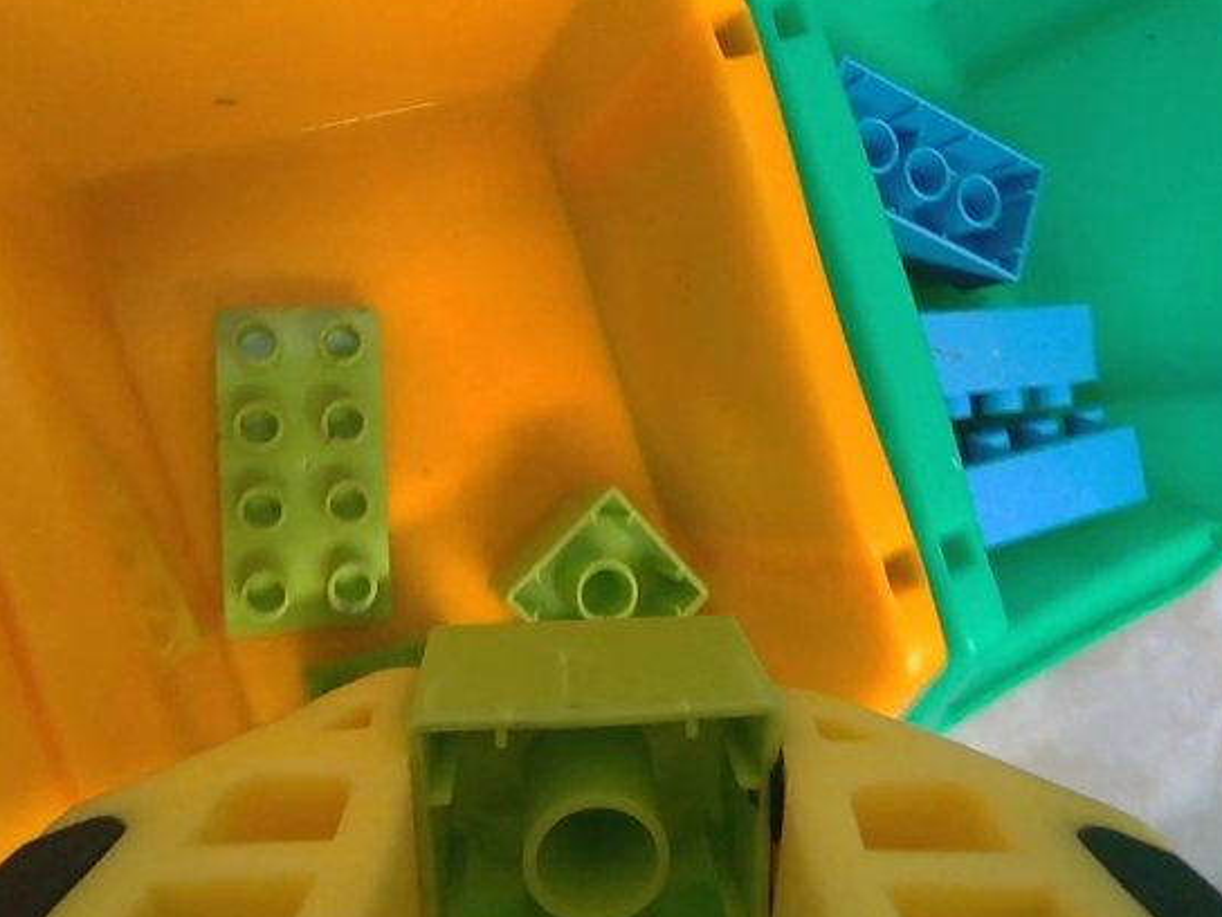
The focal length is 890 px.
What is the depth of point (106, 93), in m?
0.139
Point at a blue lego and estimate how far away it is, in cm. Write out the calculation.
Position in the image: (1002, 360)
Edges: (1006, 311), (1014, 412)
Apparent size = √((1014 − 1006)² + (412 − 311)²) = 101 px
Physical size ≈ 2.4 cm
Distance = focal length × physical size / apparent size = 890 × 2.4 / 101 = 21.1 cm
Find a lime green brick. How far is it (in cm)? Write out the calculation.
Position in the image: (299, 367)
Edges: (297, 309), (308, 628)
Apparent size = √((308 − 297)² + (628 − 309)²) = 319 px
Physical size ≈ 6.3 cm
Distance = focal length × physical size / apparent size = 890 × 6.3 / 319 = 17.6 cm
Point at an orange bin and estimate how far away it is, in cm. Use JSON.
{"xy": [459, 97], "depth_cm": 19.2}
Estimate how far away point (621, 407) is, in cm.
20.7
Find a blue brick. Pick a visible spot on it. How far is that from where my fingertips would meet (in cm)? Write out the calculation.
Where the fingertips would meet: pixel (599, 730), depth ≈ 9.4 cm
Blue brick: pixel (1047, 488), depth ≈ 20.7 cm
Forward = object depth − fingertip depth = 20.7 − 9.4 = 11.3 cm
Right of the fingertips ≈ 10.7 cm
Down from the fingertips ≈ -1.5 cm
Distance = √(forward² + right² + down²) = √(11.3² + 10.7² + (-1.5)²) = 15.6 cm
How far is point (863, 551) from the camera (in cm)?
14.0
